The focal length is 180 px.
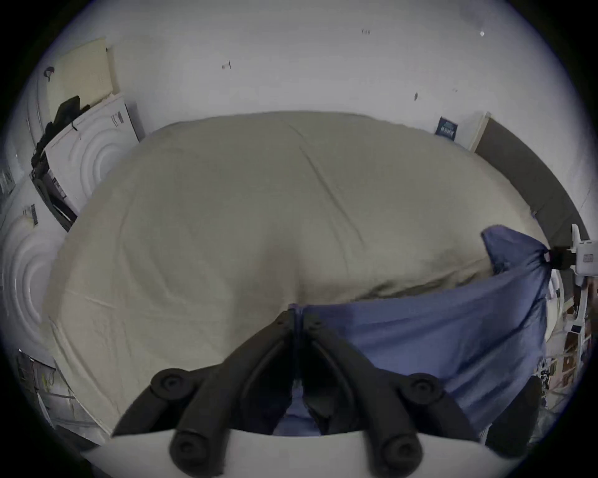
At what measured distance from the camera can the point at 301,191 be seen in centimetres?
30.1

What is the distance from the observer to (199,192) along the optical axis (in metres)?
0.301

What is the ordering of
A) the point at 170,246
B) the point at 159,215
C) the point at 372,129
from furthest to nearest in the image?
the point at 372,129 → the point at 159,215 → the point at 170,246

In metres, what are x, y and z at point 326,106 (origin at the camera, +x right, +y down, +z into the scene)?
(0.135, -0.665, 0.716)

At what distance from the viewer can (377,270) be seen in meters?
0.219

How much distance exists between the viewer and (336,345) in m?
0.072

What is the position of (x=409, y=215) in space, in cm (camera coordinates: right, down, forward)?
(20.1, -4.4, 28.1)

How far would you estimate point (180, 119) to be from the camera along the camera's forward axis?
0.693 meters

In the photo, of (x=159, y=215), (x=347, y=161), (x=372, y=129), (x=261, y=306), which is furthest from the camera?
(x=372, y=129)

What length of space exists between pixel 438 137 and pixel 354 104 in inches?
20.62

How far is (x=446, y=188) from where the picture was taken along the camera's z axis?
35.3 centimetres

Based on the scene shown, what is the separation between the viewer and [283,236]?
9.65 inches

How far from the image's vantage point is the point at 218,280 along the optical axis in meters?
0.206

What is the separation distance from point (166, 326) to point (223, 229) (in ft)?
0.531

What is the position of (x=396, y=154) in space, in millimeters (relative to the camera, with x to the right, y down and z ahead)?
(286, -253, 432)

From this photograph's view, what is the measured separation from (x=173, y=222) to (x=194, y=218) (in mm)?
45

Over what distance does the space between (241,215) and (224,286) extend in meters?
0.116

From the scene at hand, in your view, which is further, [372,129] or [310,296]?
[372,129]

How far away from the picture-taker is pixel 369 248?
0.238 meters

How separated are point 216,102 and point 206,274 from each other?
0.925 meters

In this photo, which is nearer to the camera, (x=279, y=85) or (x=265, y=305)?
(x=265, y=305)

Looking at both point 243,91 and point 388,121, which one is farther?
point 388,121

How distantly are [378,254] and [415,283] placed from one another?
69 mm
